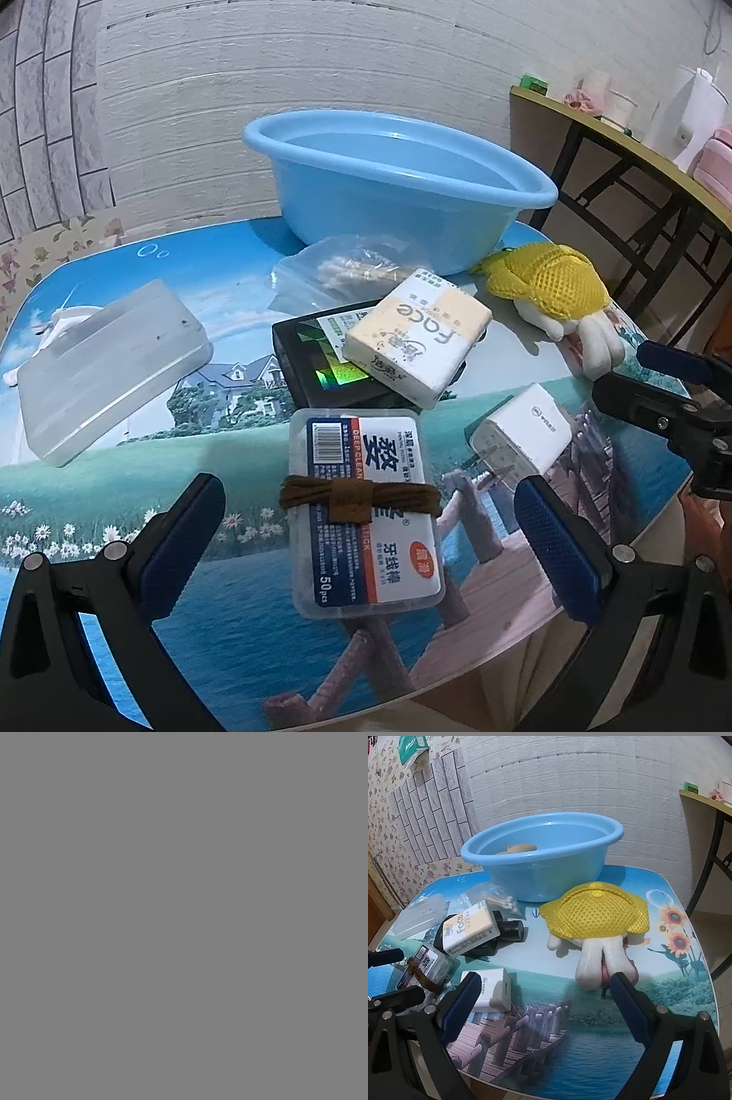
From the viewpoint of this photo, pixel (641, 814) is 21.1 inches away.
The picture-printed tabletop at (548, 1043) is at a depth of 4.5 inches.
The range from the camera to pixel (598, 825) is 10.8 inches.
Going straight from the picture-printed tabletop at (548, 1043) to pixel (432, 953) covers 6.1 inches.
